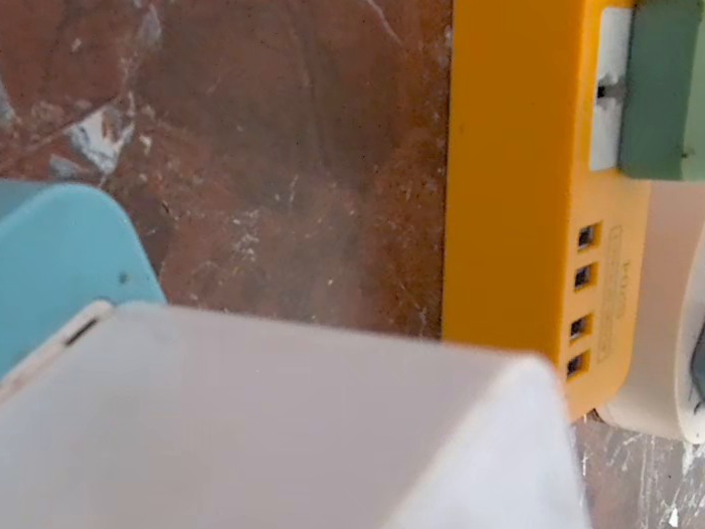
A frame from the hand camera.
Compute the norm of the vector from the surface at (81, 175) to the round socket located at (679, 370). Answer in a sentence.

The Euclidean distance from the surface at (81, 175) to the round socket located at (679, 370) measures 226mm.

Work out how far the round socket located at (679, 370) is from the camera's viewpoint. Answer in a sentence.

Seen from the camera, the round socket located at (679, 370) lies at a depth of 271mm.

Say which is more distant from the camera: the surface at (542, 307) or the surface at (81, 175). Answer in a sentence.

Of the surface at (542, 307) and the surface at (81, 175), the more distant from the viewpoint is the surface at (542, 307).

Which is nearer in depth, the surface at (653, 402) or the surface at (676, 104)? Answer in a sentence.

Of the surface at (653, 402) and the surface at (676, 104), the lower depth value goes to the surface at (676, 104).

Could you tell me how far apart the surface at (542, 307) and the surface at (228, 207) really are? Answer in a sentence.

In the real scene, the surface at (542, 307) and the surface at (228, 207) are separated by 88mm, point to point.

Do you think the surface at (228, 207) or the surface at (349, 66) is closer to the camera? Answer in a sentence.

Between the surface at (349, 66) and the surface at (228, 207), the nearer to the camera turns out to be the surface at (228, 207).

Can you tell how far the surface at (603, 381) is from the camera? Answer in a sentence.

The surface at (603, 381) lies at roughly 214mm from the camera.

